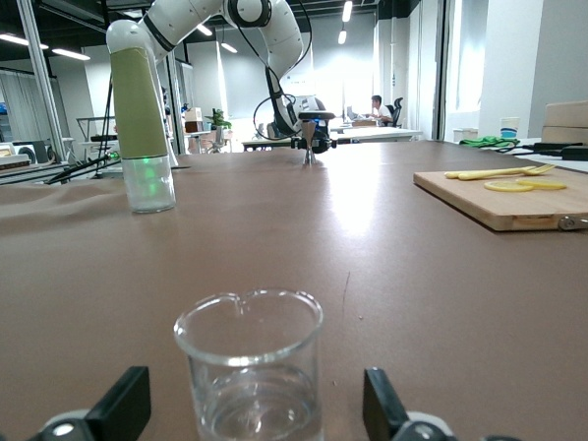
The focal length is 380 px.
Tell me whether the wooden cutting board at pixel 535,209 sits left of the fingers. no
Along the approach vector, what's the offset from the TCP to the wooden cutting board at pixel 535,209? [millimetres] 241
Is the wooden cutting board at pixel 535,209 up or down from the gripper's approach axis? up
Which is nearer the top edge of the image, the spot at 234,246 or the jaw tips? the spot at 234,246
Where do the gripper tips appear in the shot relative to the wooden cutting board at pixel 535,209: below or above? below
